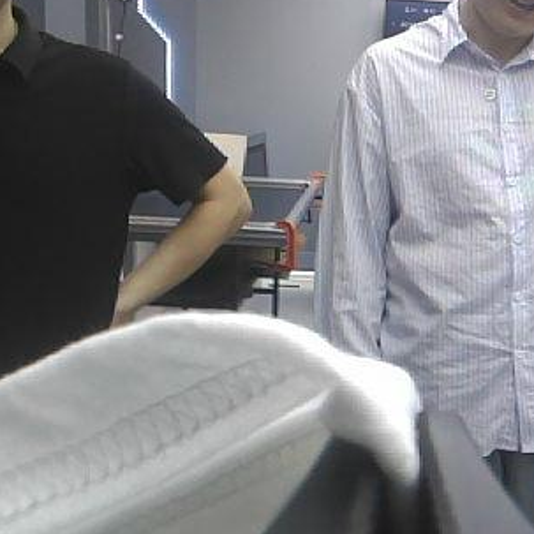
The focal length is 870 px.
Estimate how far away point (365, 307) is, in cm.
100.4
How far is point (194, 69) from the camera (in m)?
4.361
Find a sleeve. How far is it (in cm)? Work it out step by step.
Position in the image: (349, 291)
Opposite edges: (324, 204), (393, 210)
Apparent size = √((393 − 324)² + (210 − 204)²) = 69 px
True size ≈ 8.0 cm
Distance = focal length × true size / apparent size = 870 × 8.0 / 69 = 100.9 cm
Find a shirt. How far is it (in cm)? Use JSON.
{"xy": [480, 170], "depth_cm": 97.0}
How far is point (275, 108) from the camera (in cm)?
442.4
